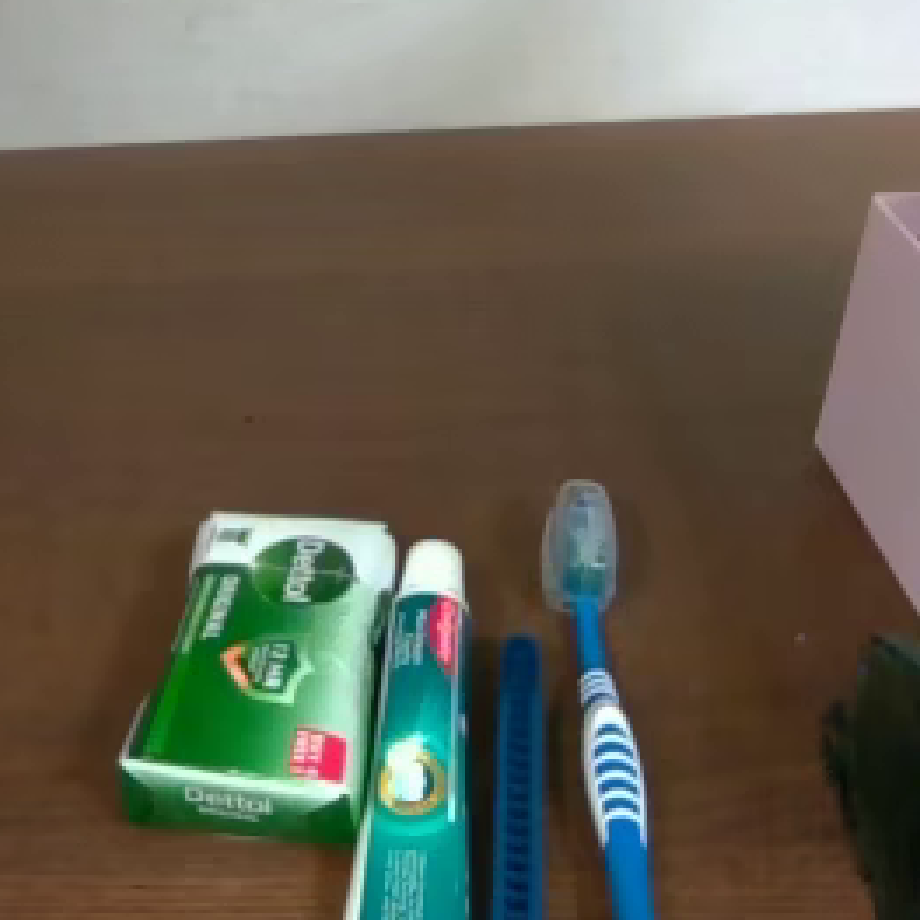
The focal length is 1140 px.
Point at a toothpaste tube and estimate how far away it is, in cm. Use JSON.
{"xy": [411, 869], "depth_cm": 24.8}
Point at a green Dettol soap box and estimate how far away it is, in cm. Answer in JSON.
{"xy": [246, 739], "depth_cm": 26.4}
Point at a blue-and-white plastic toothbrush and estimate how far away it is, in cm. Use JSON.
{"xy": [582, 526], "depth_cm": 32.5}
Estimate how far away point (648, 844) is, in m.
0.267
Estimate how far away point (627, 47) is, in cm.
60.5
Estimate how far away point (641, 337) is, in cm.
44.7
